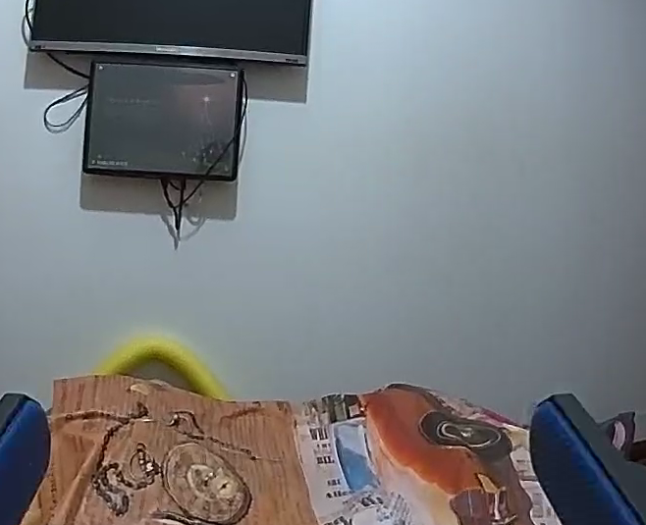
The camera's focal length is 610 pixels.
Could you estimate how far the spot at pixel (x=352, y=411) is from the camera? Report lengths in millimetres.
Its depth is about 1047 millimetres.

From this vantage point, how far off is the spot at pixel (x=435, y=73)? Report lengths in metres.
Looks like 1.683 metres.

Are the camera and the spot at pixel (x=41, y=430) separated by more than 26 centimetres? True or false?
false

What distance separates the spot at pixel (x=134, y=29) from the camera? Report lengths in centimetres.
Looks like 140.9 centimetres.

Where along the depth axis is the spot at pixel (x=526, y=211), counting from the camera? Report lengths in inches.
Approximately 71.2 inches.

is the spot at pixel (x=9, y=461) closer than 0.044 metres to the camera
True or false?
false

